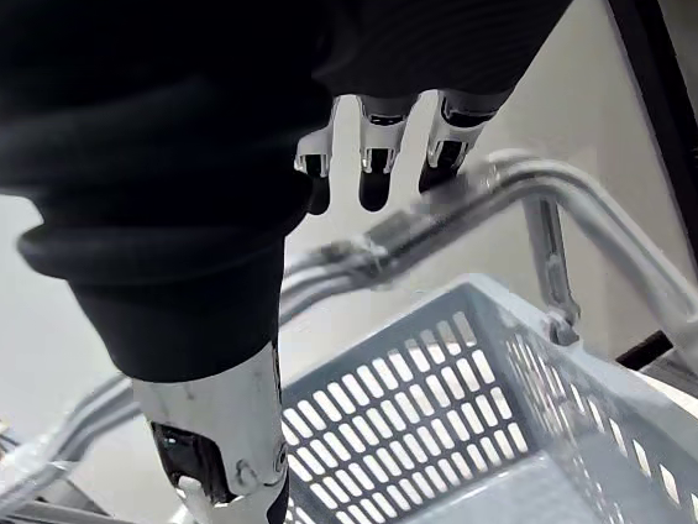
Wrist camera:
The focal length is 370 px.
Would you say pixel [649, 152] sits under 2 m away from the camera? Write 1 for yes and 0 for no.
1
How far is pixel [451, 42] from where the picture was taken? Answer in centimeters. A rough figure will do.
Roughly 6 cm from the viewpoint.
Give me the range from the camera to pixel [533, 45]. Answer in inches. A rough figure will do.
The camera is 3 in from pixel [533, 45].
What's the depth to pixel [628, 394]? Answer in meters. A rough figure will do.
Close to 0.16 m.
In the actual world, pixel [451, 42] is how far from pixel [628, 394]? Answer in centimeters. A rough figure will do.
About 17 cm.
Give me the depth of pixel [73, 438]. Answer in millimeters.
Pixel [73, 438] sits about 137 mm away.
